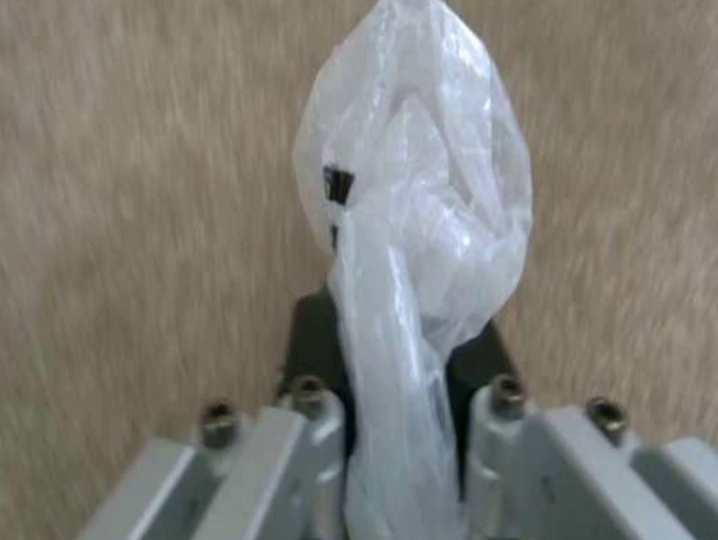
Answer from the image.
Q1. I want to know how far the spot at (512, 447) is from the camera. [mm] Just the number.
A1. 87

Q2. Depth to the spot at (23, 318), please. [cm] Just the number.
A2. 15

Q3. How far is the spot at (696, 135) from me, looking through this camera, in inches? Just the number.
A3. 9

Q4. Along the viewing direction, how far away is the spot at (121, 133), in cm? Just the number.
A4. 18

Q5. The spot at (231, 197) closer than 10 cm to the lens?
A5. No

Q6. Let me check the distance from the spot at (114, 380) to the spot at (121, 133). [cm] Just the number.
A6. 8

